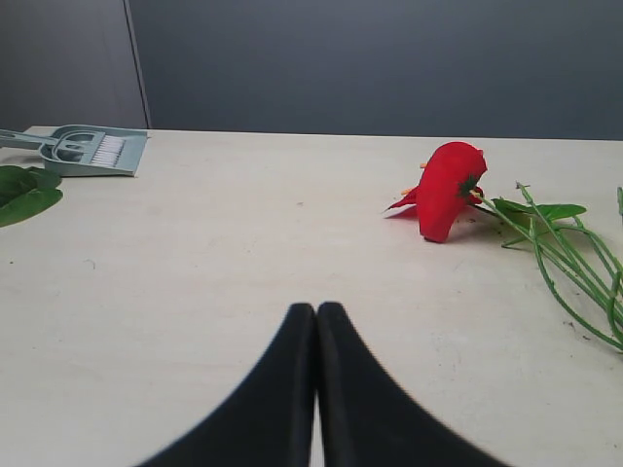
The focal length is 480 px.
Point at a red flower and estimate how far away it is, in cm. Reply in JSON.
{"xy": [451, 188], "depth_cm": 44.0}
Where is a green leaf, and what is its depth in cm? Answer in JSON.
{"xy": [26, 197], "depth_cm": 51.8}
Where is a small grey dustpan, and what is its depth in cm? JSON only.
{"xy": [92, 152], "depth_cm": 60.3}
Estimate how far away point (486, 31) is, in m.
0.877
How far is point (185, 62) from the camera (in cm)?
93.5
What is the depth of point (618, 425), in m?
0.300
